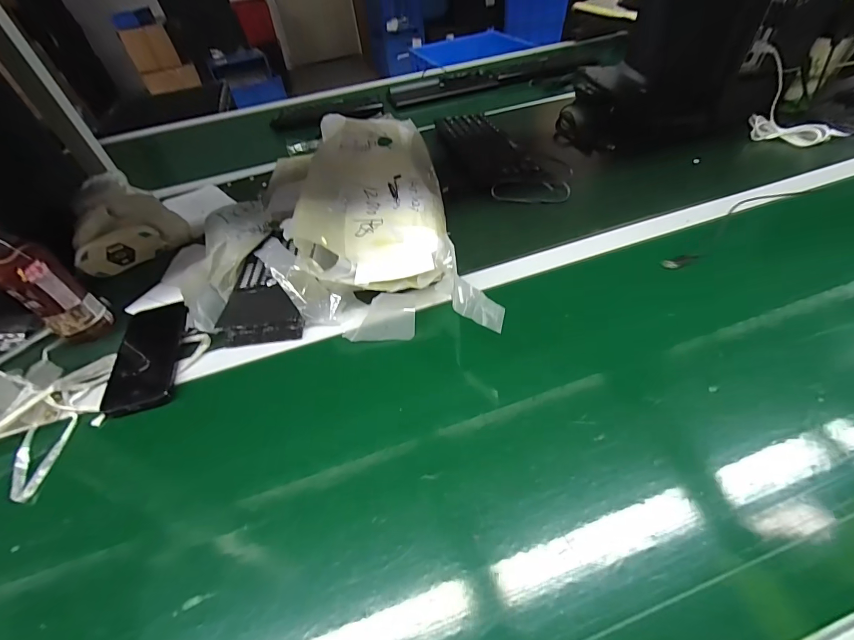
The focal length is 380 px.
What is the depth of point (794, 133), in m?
0.69
